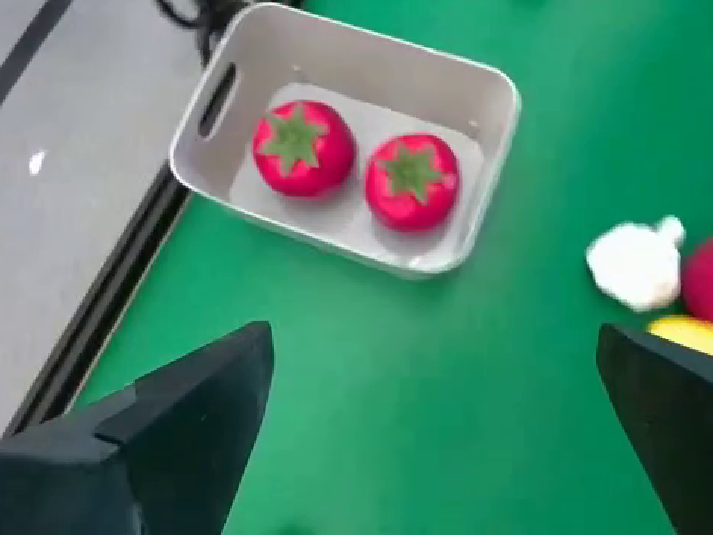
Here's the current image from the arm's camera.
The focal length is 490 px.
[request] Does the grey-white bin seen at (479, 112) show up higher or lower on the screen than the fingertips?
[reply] higher
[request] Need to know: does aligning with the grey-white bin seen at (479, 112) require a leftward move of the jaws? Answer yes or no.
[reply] no
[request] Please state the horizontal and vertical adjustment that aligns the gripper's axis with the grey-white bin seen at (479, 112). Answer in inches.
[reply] right 2.0 in; up 1.5 in
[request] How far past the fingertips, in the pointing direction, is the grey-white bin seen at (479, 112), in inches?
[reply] 11.0 in
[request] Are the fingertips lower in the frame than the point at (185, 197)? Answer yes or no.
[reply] yes
